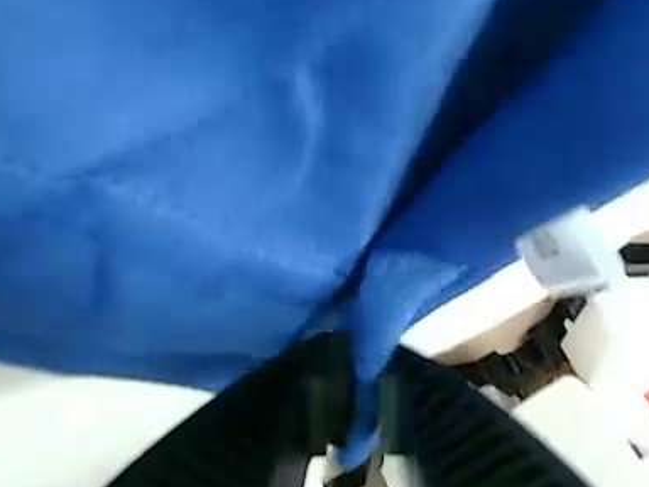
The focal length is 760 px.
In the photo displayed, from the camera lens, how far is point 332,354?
12.6cm

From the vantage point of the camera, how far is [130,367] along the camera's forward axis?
12.6cm

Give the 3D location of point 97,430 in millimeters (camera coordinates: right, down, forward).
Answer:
(-40, 33, 141)

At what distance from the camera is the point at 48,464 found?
142 mm

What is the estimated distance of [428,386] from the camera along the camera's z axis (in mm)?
115

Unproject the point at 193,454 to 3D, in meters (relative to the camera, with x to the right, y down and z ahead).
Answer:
(-0.017, 0.027, 0.100)

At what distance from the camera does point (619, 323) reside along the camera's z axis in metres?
0.18

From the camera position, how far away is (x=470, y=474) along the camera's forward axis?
0.312ft

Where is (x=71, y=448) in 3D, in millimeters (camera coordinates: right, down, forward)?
(-45, 37, 142)

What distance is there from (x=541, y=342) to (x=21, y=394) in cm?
13.6

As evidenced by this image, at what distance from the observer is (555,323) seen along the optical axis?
19.9 centimetres

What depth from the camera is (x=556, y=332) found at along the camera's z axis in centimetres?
20.0

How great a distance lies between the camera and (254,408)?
0.11m

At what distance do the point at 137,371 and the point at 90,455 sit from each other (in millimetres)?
31
